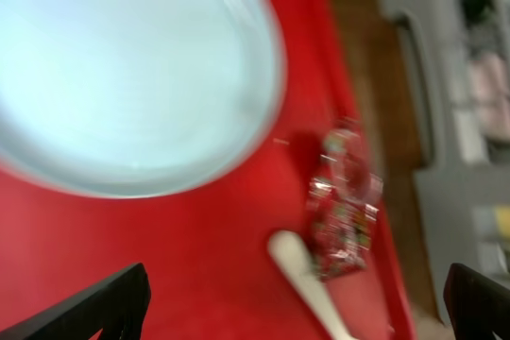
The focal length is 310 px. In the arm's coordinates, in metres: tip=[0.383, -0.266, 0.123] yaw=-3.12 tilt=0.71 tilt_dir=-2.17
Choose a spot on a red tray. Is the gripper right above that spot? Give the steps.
Red tray: at (195, 232)
Where the gripper would land: (214, 236)
Gap right in the image ≈ -0.013 m
Gap up in the image ≈ 0.002 m
Image right, in the arm's axes = (cos(yaw), sin(yaw)) = (cos(-3.12), sin(-3.12)) = (-1.000, -0.022)
Image up, in the arm's axes = (-sin(yaw), cos(yaw)) = (0.022, -1.000)
Move = gap right · image right + gap up · image up = -0.013 · (-1.000, -0.022) + 0.002 · (0.022, -1.000) = (0.013, -0.002) m
New position = tip + move = (0.383, -0.266) + (0.013, -0.002) = (0.396, -0.268) m
Length of the move = √(0.013² + (-0.002)²) = 0.013 m
Lined up (within 0.02 m)? 0.013 < 0.02, so yes
